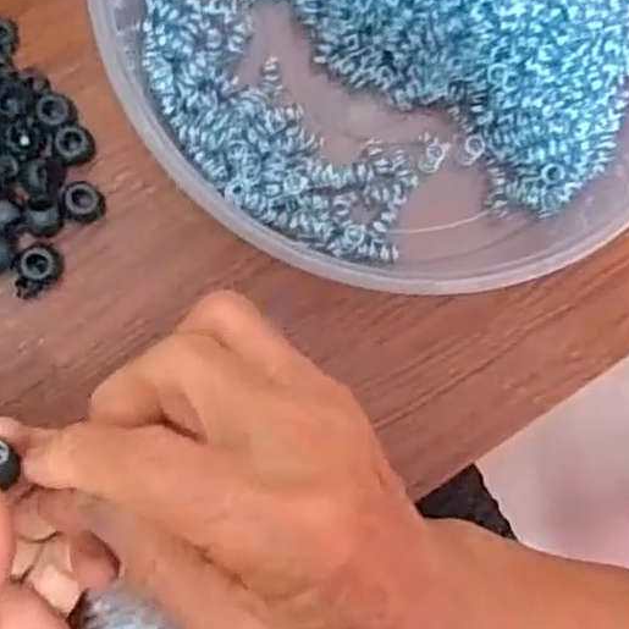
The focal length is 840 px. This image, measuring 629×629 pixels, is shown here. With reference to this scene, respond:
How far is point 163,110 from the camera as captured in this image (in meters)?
0.30

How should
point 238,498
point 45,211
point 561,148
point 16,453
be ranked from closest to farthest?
point 238,498, point 16,453, point 45,211, point 561,148

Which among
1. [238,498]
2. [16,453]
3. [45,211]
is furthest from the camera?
[45,211]

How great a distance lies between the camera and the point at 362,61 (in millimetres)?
325

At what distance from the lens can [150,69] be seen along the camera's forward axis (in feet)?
1.00

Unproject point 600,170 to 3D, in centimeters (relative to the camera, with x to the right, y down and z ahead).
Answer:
(10.7, -5.5, 32.6)

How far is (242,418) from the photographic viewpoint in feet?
0.68

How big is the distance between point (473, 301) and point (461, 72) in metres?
0.09

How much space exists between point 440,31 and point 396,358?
0.12m

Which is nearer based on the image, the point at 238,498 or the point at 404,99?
the point at 238,498

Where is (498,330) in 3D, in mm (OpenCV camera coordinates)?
(70, 6, 327)

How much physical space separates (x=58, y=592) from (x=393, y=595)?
113mm

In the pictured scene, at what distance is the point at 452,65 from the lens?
321 millimetres

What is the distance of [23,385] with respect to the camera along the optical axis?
302mm

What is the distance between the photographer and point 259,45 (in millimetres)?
327

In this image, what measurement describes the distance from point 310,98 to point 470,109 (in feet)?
0.20

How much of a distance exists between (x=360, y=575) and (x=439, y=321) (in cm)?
14.1

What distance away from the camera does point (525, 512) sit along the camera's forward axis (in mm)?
881

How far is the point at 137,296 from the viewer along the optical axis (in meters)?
0.31

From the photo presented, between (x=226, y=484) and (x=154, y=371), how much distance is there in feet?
0.12

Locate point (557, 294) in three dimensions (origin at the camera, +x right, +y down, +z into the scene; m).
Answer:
(0.093, -0.008, 0.333)

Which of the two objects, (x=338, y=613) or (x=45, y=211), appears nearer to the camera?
(x=338, y=613)

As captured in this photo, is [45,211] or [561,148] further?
[561,148]
